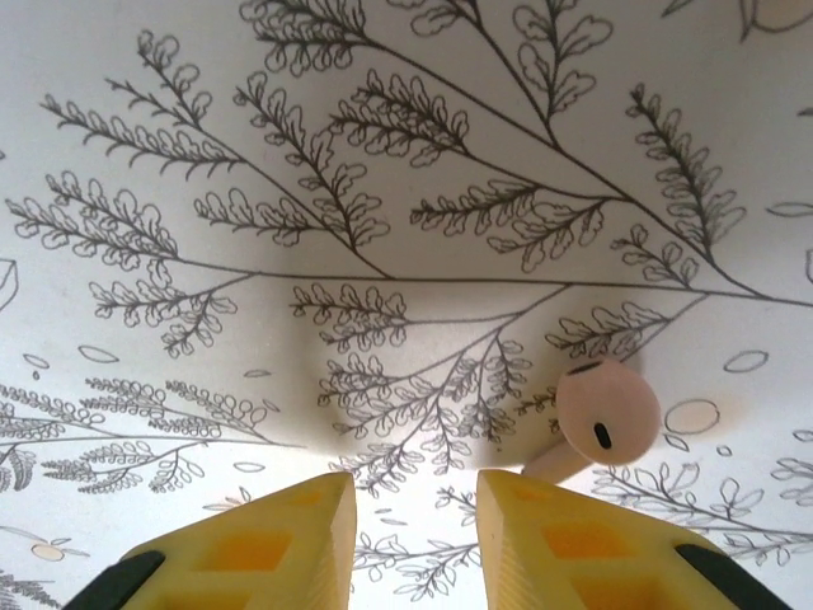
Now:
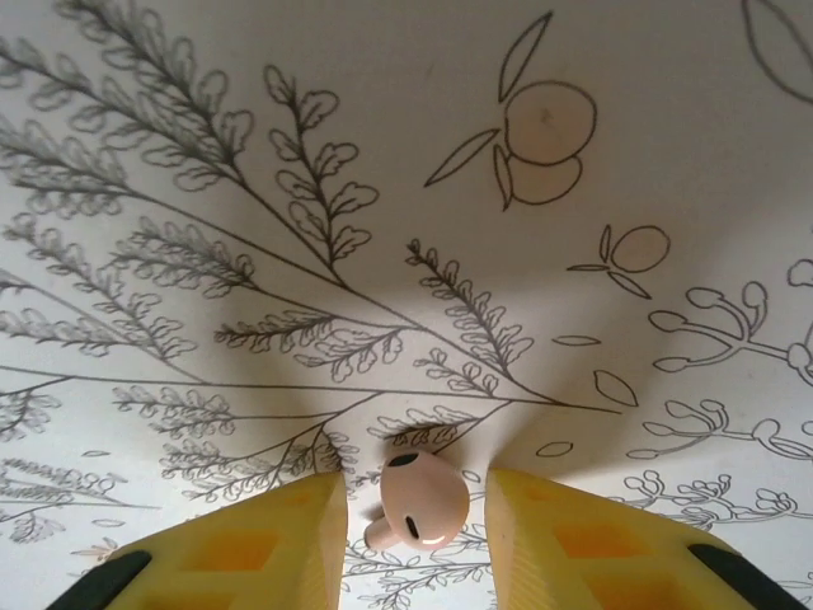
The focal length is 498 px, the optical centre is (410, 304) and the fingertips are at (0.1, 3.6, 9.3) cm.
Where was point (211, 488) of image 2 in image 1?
[364, 420]
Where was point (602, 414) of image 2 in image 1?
[807, 312]
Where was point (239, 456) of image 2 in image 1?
[402, 376]
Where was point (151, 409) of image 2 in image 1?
[325, 314]
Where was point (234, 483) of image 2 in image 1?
[389, 412]
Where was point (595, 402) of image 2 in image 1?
[801, 294]
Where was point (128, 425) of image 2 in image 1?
[298, 335]
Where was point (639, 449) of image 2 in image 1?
out of view
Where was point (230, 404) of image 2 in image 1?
[407, 305]
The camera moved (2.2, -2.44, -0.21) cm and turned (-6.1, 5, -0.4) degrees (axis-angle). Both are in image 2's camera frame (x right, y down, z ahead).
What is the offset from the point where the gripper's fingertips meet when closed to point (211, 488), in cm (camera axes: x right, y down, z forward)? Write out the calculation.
In image 1: (364, 420)
Lens distortion: small
With the camera's turn undone = (364, 420) rotated by (6.1, -5, 0.4) degrees = (320, 366)
Shift in y = 366 − 488 = -122 px
Pixels from centre = 366 − 304 = 62 px
Depth = (focal length × move down − pixels from centre × move ahead) / shift = (498 × (-2.44) − 62 × (-0.21)) / (-122) = (-1215.12 − (-13.02)) / (-122) = -1202.1 / (-122) = 9.9 cm
Right of the camera = (x − centre x) × depth / focal length = (211 − 410) × 9.9 / 498 = -4.0 cm
Down from the camera = (y − centre y) × depth / focal length = (488 − 304) × 9.9 / 498 = 3.7 cm
From the fingertips = (right, down, depth) − fingertips = (-4.0, 3.7, 9.9) − (0.1, 3.6, 9.3) = (-4.1, 0.1, 0.6) cm
Is that point where the fingertips would close? maybe
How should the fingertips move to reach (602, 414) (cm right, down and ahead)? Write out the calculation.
In image 1: (807, 312)
Lens distortion: small
With the camera's turn undone = (807, 312) rotated by (6.1, -5, 0.4) degrees = (742, 262)
Shift in y = 262 − 414 = -152 px
Pixels from centre = 262 − 304 = -42 px
Depth = (focal length × move down − pixels from centre × move ahead) / shift = (498 × (-2.44) − (-42) × (-0.21)) / (-152) = (-1215.12 − 8.82) / (-152) = -1223.94 / (-152) = 8.1 cm
Right of the camera = (x − centre x) × depth / focal length = (602 − 410) × 8.1 / 498 = 3.1 cm
Down from the camera = (y − centre y) × depth / focal length = (414 − 304) × 8.1 / 498 = 1.8 cm
From the fingertips = (right, down, depth) − fingertips = (3.1, 1.8, 8.1) − (0.1, 3.6, 9.3) = (3.0, -1.8, -1.2) cm
Is that point where the fingertips would close? no
